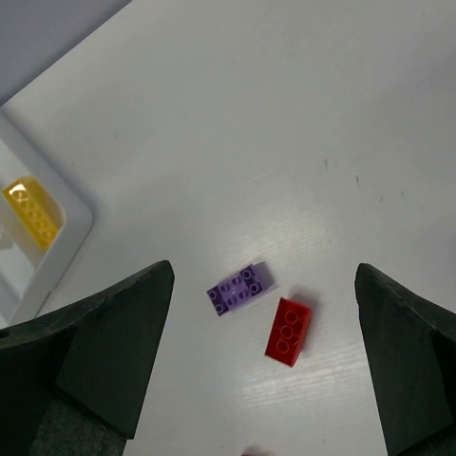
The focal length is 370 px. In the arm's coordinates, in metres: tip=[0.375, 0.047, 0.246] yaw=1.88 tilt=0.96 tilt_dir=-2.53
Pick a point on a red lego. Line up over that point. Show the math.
Red lego: pixel (292, 318)
Spot straight below the gripper: (364, 249)
Offset right in the picture: about -0.069 m
Offset up in the picture: about -0.069 m
Picture right, in the arm's axes = (cos(yaw), sin(yaw)) = (cos(1.88), sin(1.88)) = (-0.304, 0.953)
Picture up, in the arm's axes = (-sin(yaw), cos(yaw)) = (-0.953, -0.304)
Move = offset right * picture right + offset up * picture up = -0.069 * (-0.304, 0.953) + (-0.069) * (-0.953, -0.304) = (0.087, -0.045) m
Goal = tip + move = (0.375, 0.047) + (0.087, -0.045) = (0.462, 0.002) m
Distance to move = sqrt(0.087^2 + (-0.045)^2) = 0.098 m
Lined up to begin with (within 0.02 m)? 0.098 >= 0.02, so no
